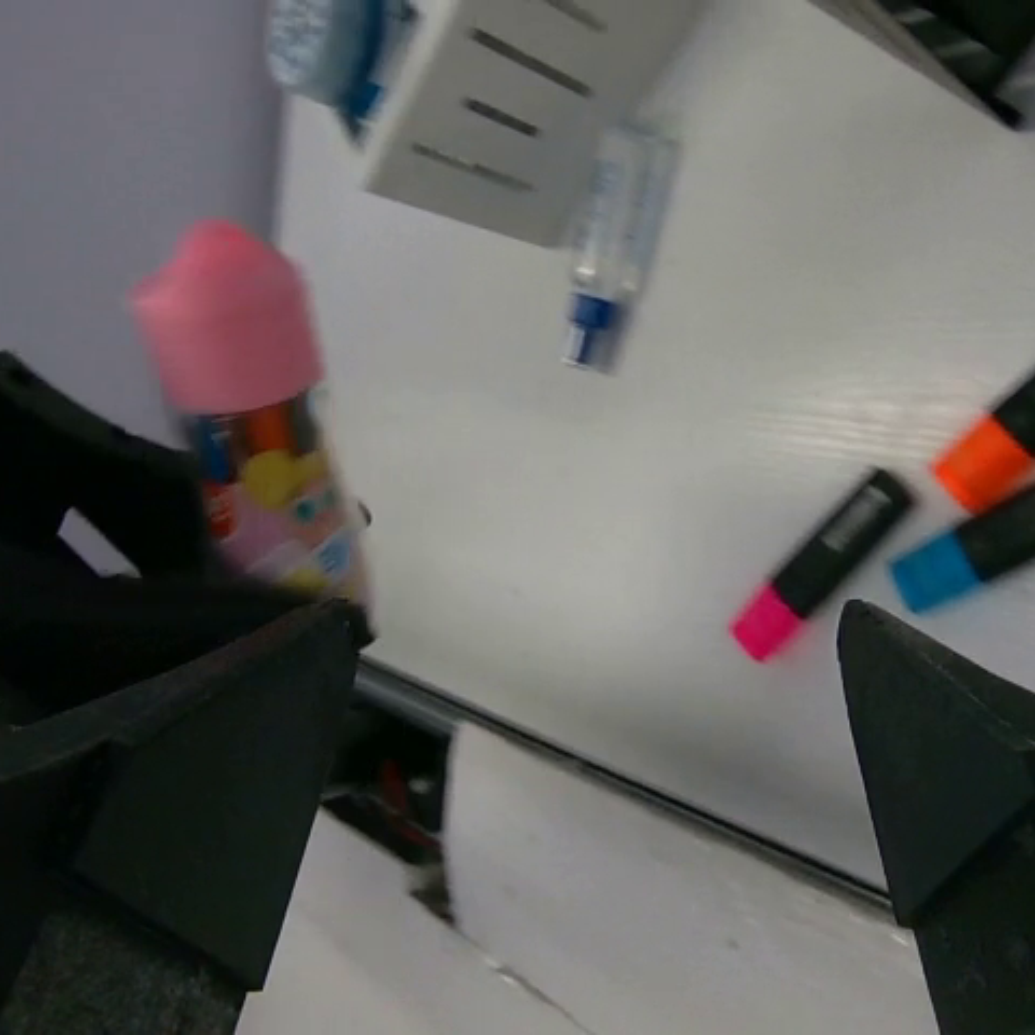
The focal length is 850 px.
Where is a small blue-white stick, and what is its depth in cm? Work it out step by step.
Position in the image: (613, 236)
Edge pixels: (581, 364), (645, 129)
Span in pixels = √((645 - 581)² + (364 - 129)²) = 244 px
Real span ≈ 12.9 cm
Distance = focal length · real span / span in pixels = 850 · 12.9 / 244 = 44.9 cm
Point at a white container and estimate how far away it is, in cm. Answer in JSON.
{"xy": [503, 98], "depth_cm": 42.6}
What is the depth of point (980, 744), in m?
0.090
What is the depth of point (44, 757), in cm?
7.8
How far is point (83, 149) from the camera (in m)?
0.709
